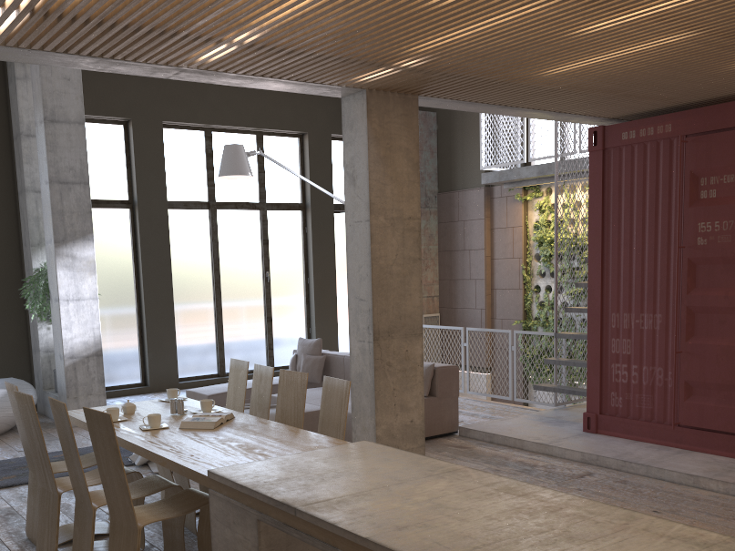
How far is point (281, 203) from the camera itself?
14.3 metres

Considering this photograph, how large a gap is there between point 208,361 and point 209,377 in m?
0.28

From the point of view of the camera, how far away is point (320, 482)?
3.67 metres

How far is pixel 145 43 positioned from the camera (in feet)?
16.2

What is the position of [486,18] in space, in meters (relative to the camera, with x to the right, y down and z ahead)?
(0.66, -1.41, 4.70)

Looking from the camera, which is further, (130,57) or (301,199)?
(301,199)

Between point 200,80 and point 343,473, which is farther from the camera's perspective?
point 200,80

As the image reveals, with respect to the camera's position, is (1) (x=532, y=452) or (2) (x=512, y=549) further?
(1) (x=532, y=452)

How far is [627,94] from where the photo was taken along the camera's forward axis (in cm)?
700

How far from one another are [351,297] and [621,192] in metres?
3.14

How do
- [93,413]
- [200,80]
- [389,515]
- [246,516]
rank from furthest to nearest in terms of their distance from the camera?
[200,80] > [93,413] > [246,516] > [389,515]

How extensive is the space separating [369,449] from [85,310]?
22.2 feet

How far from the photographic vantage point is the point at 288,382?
5.72 metres

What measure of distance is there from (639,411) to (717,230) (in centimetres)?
188

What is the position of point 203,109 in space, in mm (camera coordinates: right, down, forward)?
(-2658, -2650, 13268)

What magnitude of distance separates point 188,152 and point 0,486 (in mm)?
7414

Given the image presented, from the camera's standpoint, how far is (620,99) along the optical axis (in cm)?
723

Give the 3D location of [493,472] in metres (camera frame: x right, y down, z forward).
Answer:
(1.15, 1.80, 7.21)

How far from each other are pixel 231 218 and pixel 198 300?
60.3 inches

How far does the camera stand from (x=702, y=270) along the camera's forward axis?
736cm

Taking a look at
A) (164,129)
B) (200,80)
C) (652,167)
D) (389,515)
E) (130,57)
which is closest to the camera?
(389,515)

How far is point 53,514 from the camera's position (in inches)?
196

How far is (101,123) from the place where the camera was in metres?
12.4
